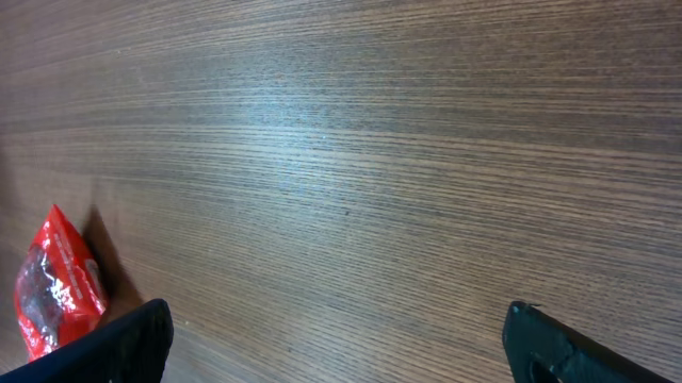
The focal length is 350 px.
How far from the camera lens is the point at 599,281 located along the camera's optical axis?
0.140 m

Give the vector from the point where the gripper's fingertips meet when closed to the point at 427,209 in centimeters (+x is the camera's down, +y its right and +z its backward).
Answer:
(-2.6, 4.5, -7.7)

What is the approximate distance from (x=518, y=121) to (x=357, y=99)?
3.18 inches

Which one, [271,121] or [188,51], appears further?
[188,51]

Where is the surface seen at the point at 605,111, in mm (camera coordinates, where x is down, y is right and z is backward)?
(-32, 109, -139)

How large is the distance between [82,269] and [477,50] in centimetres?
31.5

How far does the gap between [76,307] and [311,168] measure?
0.719 feet

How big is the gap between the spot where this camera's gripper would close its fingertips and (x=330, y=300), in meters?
0.106

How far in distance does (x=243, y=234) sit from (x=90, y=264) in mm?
150

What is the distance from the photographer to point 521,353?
0.086 metres

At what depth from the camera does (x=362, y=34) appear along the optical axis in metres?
0.188

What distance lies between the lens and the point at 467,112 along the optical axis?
0.536 ft

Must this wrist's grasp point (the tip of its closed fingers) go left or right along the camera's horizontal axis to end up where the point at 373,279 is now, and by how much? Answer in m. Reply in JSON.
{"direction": "right", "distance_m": 0.019}

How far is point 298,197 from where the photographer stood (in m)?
0.207

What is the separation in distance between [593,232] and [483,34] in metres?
0.099

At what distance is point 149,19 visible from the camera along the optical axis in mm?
272

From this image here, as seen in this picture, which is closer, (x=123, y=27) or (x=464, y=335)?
(x=464, y=335)

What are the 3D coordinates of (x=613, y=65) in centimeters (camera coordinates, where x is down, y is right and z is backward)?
(-5.0, 11.1, -13.8)

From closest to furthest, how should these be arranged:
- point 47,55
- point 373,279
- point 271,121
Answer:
point 373,279 < point 271,121 < point 47,55

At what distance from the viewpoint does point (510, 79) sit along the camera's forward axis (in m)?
0.155

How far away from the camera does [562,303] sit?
0.478ft

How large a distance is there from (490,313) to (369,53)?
144 millimetres

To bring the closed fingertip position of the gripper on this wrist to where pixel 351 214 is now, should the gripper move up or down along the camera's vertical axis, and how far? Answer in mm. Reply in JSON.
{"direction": "up", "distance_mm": 22}

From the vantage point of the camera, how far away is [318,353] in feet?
0.658

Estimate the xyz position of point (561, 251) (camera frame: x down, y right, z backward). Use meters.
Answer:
(0.026, 0.095, -0.146)

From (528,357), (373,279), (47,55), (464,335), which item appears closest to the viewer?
(528,357)

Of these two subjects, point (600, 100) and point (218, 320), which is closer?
point (600, 100)
